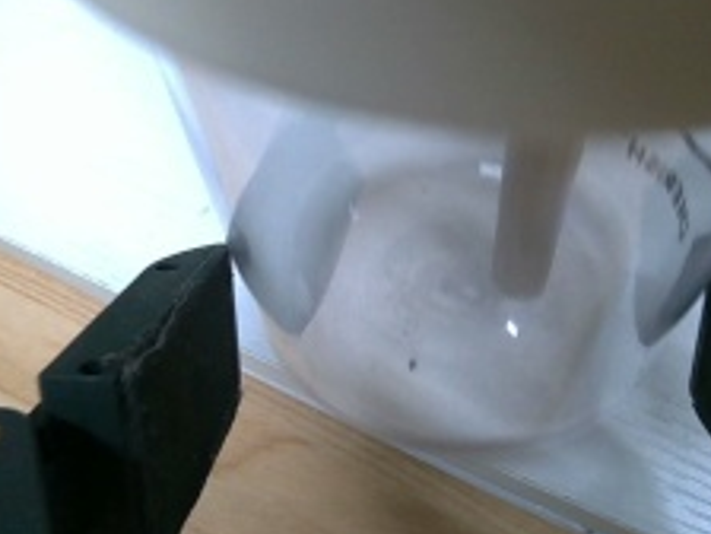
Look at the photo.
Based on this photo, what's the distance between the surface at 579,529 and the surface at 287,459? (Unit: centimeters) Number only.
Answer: 5.5
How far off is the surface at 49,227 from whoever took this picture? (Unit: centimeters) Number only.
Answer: 14.7
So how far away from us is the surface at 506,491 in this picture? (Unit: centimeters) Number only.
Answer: 12.6
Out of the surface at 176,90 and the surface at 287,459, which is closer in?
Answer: surface at 287,459
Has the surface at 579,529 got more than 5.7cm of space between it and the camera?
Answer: yep
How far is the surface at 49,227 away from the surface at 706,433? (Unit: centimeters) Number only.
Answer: 13.2
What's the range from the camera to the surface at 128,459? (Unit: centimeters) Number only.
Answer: 6.9
